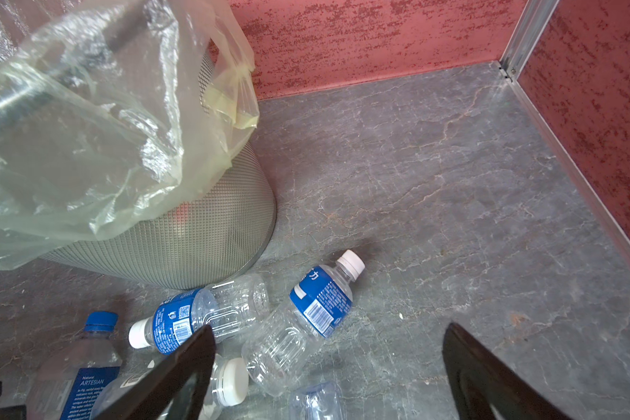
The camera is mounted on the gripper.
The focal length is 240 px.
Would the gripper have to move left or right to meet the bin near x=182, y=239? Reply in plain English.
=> Hmm, left.
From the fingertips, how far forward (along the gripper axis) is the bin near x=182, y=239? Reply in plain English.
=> The bin near x=182, y=239: 5.8 in.
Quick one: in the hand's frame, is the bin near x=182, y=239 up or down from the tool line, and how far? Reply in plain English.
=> Shift 2.3 in down.
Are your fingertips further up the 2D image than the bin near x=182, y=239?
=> No.
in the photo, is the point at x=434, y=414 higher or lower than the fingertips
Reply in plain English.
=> In the photo, the point at x=434, y=414 appears lower than the fingertips.
